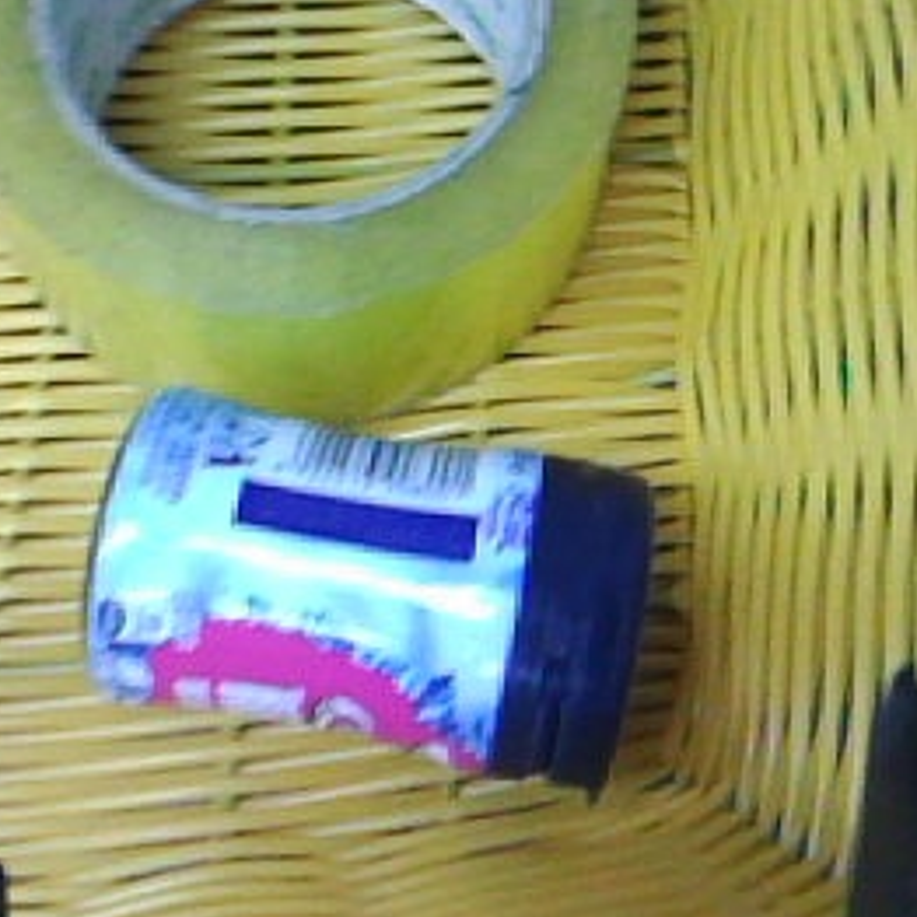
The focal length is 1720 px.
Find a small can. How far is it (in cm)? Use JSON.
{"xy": [442, 600], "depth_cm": 23.8}
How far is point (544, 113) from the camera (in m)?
0.265
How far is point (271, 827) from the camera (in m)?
0.269
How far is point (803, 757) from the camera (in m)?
0.251
